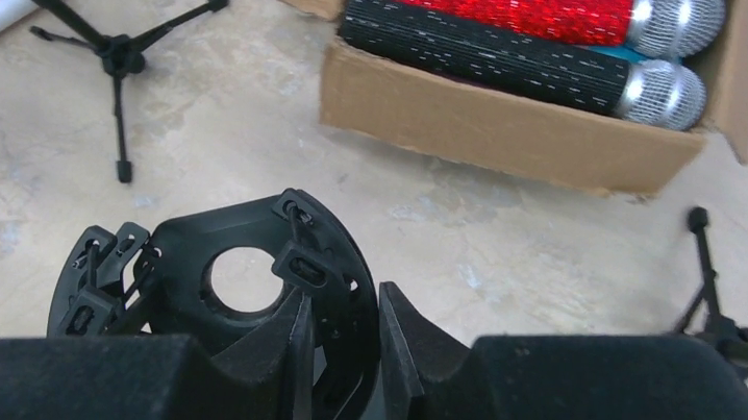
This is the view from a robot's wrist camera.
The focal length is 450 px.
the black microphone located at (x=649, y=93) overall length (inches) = 9.0
